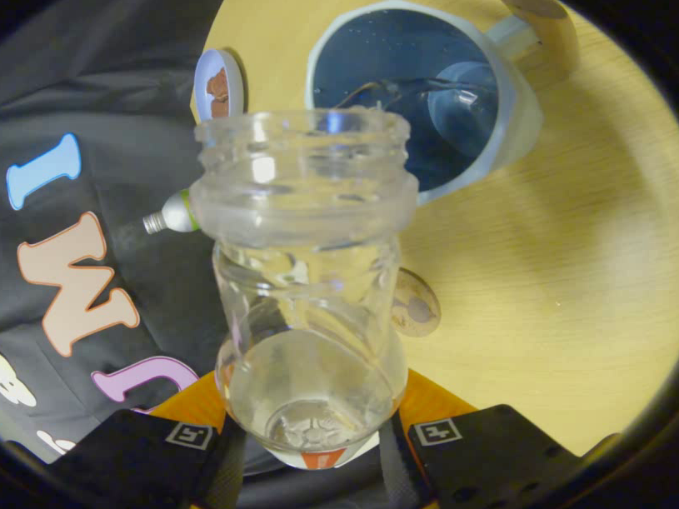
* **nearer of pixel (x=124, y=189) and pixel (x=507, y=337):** pixel (x=507, y=337)
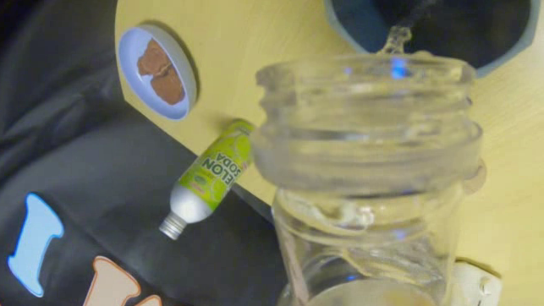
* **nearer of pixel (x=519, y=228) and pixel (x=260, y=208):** pixel (x=519, y=228)
